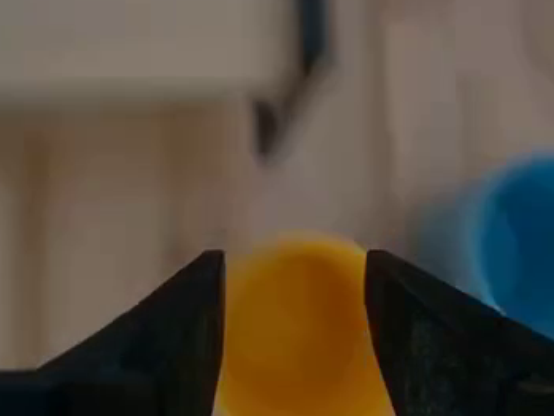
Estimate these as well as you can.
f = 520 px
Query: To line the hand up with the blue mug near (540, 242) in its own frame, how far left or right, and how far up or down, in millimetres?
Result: right by 160 millimetres and down by 79 millimetres
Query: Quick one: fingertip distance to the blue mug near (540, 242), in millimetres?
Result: 255 millimetres
